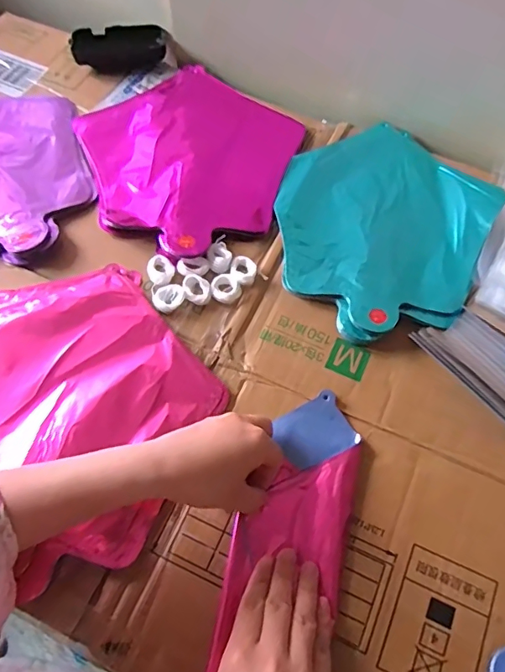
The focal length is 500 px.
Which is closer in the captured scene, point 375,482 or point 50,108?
point 375,482

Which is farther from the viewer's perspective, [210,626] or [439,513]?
[439,513]

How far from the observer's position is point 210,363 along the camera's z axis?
0.445 metres

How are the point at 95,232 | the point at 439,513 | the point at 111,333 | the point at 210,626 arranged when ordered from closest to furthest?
1. the point at 210,626
2. the point at 439,513
3. the point at 111,333
4. the point at 95,232

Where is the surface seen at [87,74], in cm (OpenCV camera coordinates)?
(-20.6, -32.7, 62.8)

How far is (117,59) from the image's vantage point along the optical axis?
24.90 inches

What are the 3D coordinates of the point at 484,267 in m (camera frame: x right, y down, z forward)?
(0.215, -0.063, 0.471)

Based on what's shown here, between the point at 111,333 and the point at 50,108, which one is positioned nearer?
the point at 111,333

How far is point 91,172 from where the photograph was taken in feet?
1.773

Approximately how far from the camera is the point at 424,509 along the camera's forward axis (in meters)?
0.394

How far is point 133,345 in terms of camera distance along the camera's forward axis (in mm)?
437

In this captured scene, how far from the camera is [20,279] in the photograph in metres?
0.483

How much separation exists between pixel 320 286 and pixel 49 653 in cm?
44.9

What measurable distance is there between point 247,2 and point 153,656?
665 mm

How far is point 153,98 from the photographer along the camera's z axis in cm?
59.8

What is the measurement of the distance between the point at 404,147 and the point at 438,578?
17.34 inches

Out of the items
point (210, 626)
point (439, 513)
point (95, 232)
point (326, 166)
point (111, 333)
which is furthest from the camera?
point (326, 166)

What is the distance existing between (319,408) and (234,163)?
28.4 cm

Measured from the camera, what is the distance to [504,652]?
0.347m

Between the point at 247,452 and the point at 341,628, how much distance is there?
150 mm

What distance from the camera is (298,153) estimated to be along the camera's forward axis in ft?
1.830

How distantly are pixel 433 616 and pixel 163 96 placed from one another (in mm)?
595

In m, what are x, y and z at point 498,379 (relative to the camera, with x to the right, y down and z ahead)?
(0.212, 0.038, 0.433)
